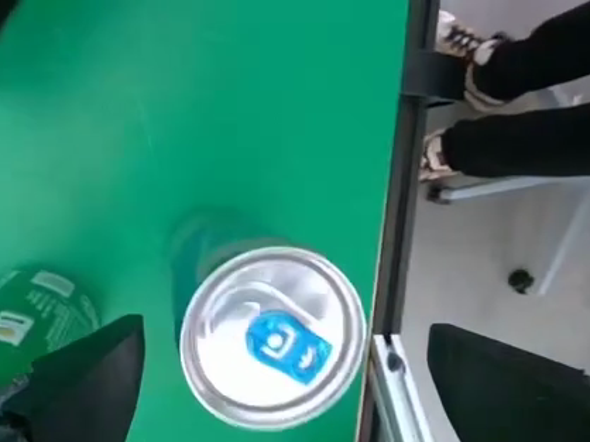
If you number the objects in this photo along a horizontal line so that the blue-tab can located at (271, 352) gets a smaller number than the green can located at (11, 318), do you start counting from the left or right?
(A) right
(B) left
(A) right
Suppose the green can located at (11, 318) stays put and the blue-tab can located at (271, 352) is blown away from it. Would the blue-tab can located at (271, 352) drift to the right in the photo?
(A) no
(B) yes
(B) yes
